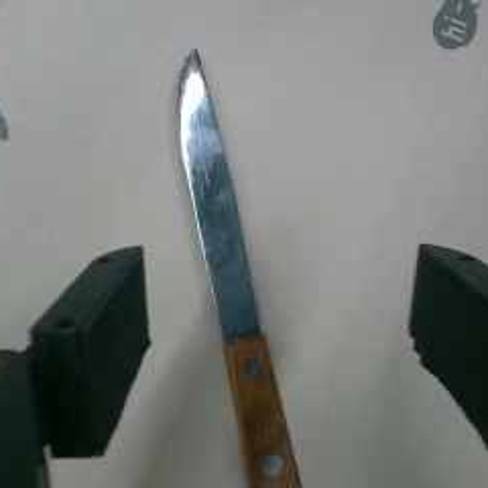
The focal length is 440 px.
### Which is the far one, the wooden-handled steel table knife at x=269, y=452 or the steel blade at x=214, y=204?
The steel blade

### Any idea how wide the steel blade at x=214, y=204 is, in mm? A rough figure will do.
15 mm

